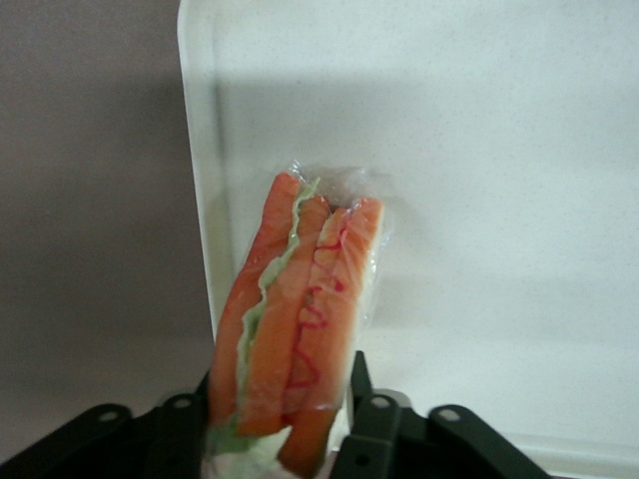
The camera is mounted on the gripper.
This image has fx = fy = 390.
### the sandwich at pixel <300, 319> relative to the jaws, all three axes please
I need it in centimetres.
0.4 centimeters to the right, 3.2 centimeters up and 2.8 centimeters back in the gripper frame.

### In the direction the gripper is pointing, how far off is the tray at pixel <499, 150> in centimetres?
Something like 2.1 centimeters.

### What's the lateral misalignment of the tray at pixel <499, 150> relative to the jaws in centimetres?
I'd say 9.0 centimeters to the right.

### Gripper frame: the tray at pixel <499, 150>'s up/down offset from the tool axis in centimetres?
Roughly 9.2 centimeters up.

